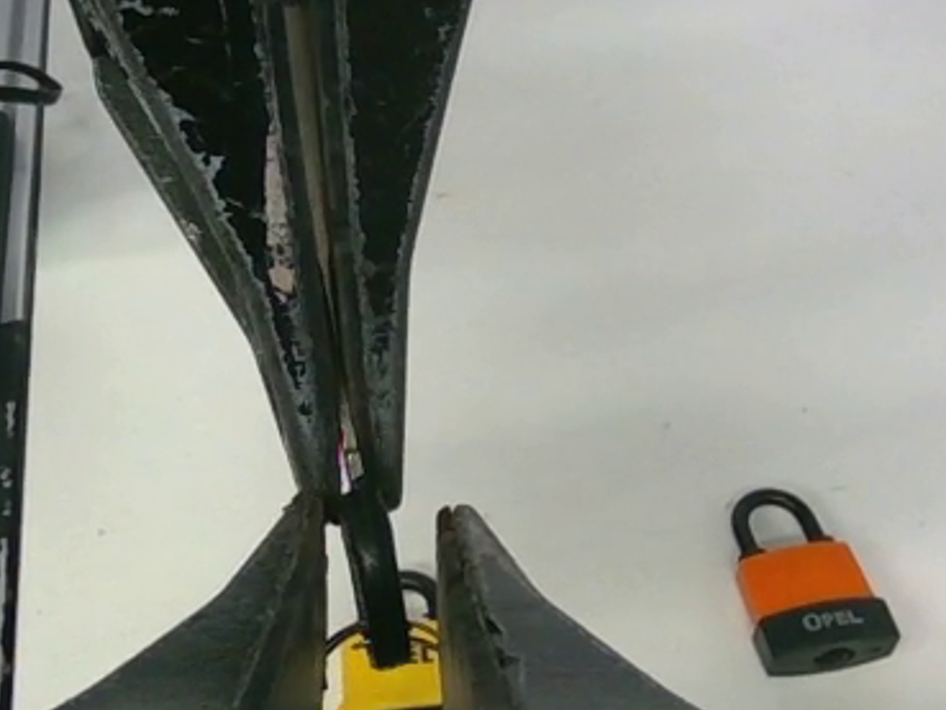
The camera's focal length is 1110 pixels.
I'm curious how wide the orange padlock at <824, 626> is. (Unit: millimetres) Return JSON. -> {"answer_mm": 43}
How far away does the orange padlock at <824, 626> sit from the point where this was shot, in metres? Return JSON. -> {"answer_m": 0.379}
